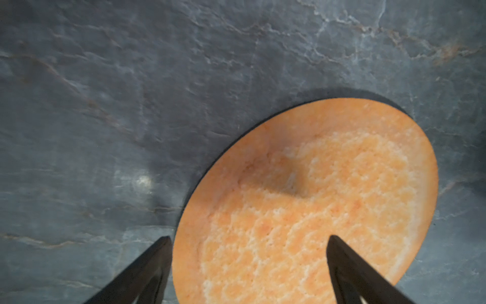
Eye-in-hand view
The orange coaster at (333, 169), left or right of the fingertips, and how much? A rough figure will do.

6cm to the right

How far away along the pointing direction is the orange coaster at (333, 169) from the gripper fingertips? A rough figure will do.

3cm

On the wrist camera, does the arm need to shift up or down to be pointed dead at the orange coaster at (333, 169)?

up

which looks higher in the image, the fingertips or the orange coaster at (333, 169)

the orange coaster at (333, 169)

